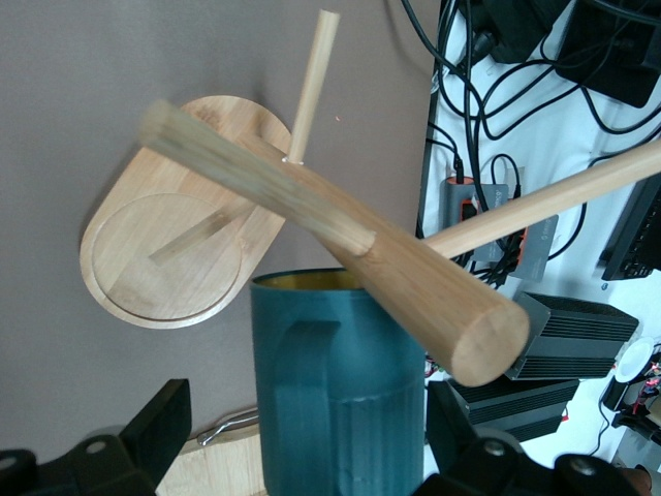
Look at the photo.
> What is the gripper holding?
Nothing is clearly held between the black gripper fingers at the bottom of the view.
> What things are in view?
Wooden mallet-like object, teal mug, wooden boards, black cables, power adapters, dark ribbed boxes, part of a keyboard, black gripper fingers
> Estimate the true distance between the spot at pixel x=298, y=455 and the cup at x=341, y=393. Answer in a sentence.
Going straight from the spot at pixel x=298, y=455 to the cup at x=341, y=393 covers 2.8 centimetres.
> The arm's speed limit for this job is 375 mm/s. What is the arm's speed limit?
The arm's speed limit is 375 mm/s.
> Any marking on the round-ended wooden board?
Yes, it has a circular groove in its wide end.
> How far is the cup at x=341, y=393 from where the picture was taken? Answer in a sentence.
Measured from the camera, the cup at x=341, y=393 is 14.4 centimetres away.
> closer one? the spot at pixel x=294, y=175 / the spot at pixel x=229, y=25
Answer in a sentence.
Between the spot at pixel x=229, y=25 and the spot at pixel x=294, y=175, the nearer to the camera turns out to be the spot at pixel x=294, y=175.
